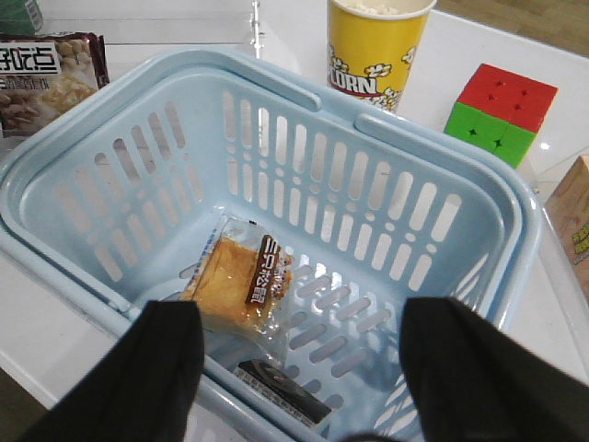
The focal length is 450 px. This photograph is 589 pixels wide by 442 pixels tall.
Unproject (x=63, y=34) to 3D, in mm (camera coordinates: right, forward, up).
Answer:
(-248, 499, 192)

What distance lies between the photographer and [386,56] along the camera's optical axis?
1.547ft

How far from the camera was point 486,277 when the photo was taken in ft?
0.869

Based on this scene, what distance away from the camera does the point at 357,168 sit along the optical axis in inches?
14.47

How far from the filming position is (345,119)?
34.9 centimetres

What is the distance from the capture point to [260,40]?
71.9 cm

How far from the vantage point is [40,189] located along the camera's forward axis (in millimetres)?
309

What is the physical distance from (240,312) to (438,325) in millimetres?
298

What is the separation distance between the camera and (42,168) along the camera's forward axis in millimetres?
311

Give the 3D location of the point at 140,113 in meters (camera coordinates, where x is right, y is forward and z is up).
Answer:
(-0.120, 0.362, 0.077)

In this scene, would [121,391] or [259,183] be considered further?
[259,183]

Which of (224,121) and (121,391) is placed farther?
(224,121)

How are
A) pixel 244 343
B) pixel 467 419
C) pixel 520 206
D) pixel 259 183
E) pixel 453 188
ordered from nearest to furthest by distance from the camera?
pixel 467 419 < pixel 520 206 < pixel 453 188 < pixel 244 343 < pixel 259 183

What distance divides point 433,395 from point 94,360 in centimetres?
38.7

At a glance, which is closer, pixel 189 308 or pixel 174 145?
pixel 189 308

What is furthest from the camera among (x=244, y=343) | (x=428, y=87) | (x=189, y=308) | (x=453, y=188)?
(x=428, y=87)

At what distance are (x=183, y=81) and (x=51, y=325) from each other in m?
0.255

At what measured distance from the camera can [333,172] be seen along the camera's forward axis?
388mm

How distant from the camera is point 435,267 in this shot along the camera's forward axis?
1.246 feet

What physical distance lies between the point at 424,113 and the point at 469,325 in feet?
1.844

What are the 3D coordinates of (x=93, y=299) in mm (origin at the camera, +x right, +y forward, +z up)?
(-105, 242, -47)

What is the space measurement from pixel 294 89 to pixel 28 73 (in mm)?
335

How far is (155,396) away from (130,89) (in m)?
0.314
